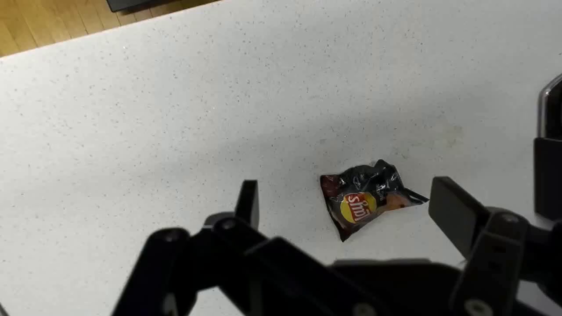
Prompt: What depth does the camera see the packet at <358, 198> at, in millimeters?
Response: It's about 534 millimeters away.

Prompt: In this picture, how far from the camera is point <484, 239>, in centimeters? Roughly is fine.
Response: Roughly 10 centimeters.

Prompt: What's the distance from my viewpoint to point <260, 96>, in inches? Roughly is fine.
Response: Somewhere near 19 inches.

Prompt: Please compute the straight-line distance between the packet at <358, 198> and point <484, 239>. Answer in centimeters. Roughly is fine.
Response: 45 centimeters

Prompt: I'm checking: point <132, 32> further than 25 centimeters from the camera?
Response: yes

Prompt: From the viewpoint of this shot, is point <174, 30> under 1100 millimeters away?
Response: yes

